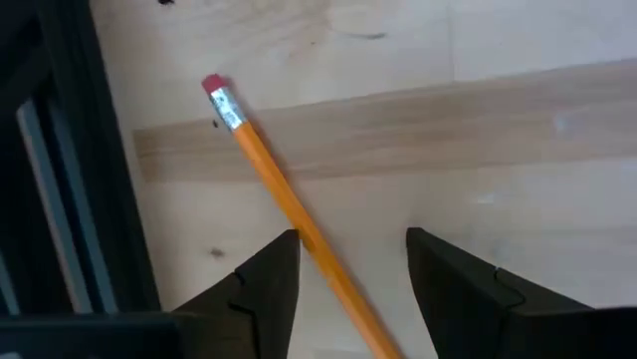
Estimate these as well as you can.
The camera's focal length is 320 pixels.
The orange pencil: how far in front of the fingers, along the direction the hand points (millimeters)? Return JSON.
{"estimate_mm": 25}
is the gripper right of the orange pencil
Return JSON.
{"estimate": true}
